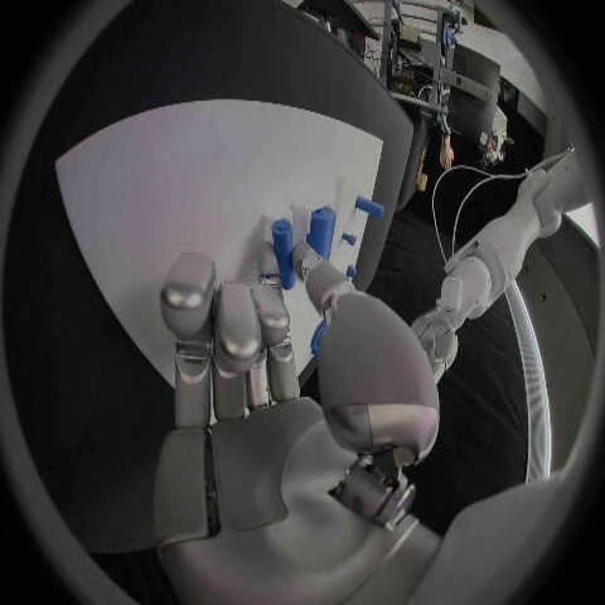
Looking at this photo, what's the depth of the point at x=430, y=233, in cm?
Answer: 199.4
does the point at x=392, y=198 exceed 20 cm in distance from the camera
Answer: yes
The point at x=345, y=153 or the point at x=237, y=262: which one is farther away from the camera?
Answer: point at x=345, y=153
Find the distance between the point at x=189, y=231 and the camera. Use cm.
Answer: 8.5
how far away is the point at x=169, y=242 from the camera in this shot
Use cm.
Answer: 7.7
How far back from the lens is the point at x=359, y=222, in cm?
Answer: 29.4
how far the point at x=430, y=233 from the point at x=392, y=198
Use cm.
Answer: 230.9
